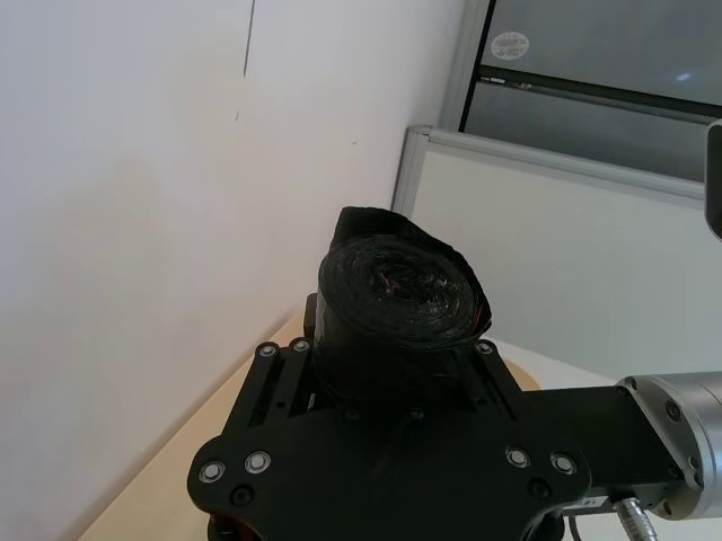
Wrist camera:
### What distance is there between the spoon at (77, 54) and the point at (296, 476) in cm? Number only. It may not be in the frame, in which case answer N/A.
N/A

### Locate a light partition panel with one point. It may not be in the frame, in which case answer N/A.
(564, 271)

